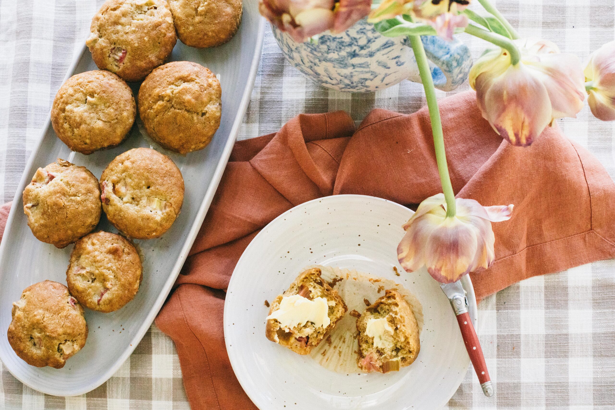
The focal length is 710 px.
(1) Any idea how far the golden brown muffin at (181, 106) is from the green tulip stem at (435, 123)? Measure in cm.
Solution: 25.3 centimetres
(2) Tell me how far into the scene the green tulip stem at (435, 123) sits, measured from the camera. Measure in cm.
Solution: 41.5 centimetres
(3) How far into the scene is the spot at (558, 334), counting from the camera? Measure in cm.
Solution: 63.2 centimetres
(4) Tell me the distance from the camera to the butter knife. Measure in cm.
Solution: 57.7 centimetres
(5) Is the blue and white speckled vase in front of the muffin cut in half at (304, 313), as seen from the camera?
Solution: yes
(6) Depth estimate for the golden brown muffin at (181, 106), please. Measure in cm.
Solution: 59.0 centimetres
